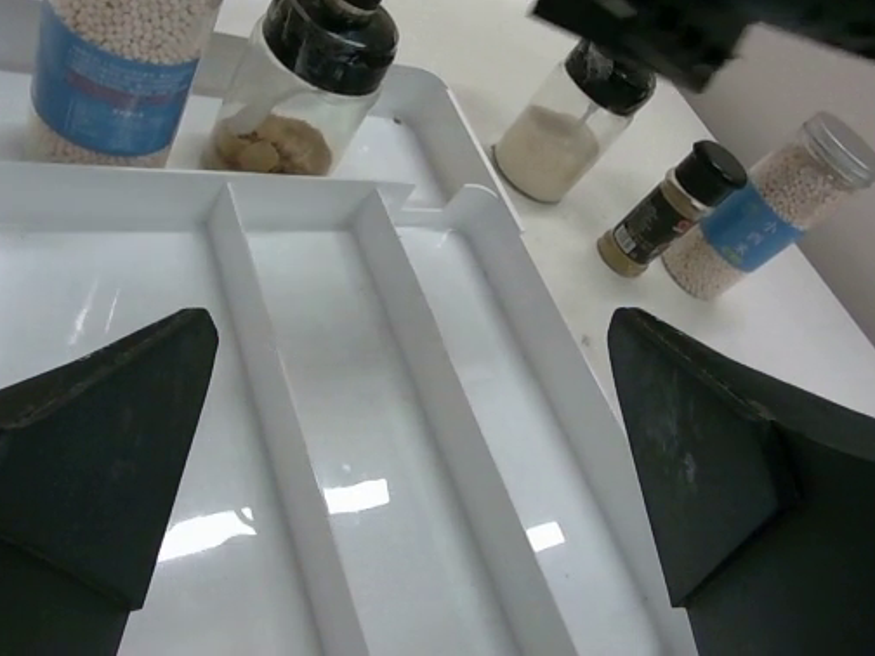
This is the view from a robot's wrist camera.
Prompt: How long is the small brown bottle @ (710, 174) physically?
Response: 10.8cm.

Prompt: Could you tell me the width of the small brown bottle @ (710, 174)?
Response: 3.4cm.

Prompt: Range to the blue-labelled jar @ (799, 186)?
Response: 44.2cm.

